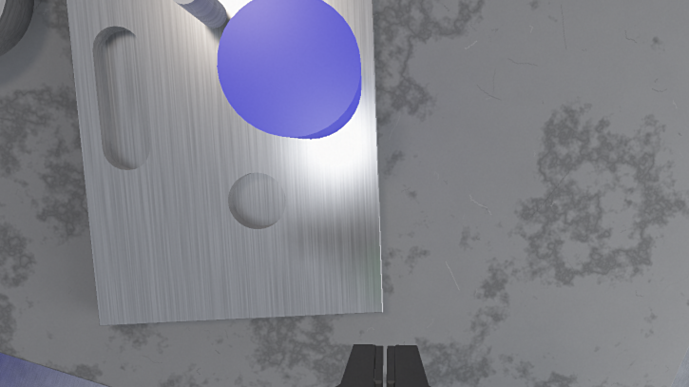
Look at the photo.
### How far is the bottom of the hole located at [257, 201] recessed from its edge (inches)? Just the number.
0.4

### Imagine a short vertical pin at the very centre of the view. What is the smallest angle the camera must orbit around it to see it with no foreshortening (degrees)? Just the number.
84

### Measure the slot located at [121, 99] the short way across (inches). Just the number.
0.9

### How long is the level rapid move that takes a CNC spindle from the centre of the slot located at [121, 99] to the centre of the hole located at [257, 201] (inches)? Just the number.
3.0

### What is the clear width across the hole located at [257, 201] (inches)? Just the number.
1.1

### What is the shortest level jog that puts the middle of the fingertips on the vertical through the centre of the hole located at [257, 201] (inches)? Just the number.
2.6

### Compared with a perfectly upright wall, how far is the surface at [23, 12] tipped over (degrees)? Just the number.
11

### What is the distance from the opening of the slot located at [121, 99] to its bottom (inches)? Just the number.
0.3

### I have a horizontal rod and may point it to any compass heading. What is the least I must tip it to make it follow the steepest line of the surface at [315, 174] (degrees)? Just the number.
0

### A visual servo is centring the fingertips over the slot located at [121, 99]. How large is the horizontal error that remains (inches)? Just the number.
5.6

